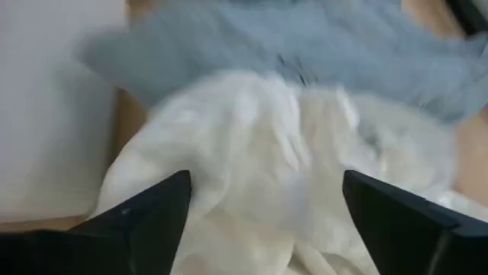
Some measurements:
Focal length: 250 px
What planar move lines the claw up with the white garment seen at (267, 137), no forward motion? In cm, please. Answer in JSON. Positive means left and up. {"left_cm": 0.0, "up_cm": 0.7}
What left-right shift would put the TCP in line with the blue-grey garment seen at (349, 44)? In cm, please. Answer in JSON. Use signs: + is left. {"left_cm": -8.2}
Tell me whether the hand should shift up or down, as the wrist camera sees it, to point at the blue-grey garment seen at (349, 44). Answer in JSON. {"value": "up"}
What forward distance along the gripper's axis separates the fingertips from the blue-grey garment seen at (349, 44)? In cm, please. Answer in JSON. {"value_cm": 14.7}
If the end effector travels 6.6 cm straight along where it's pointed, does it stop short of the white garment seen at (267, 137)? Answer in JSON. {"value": false}
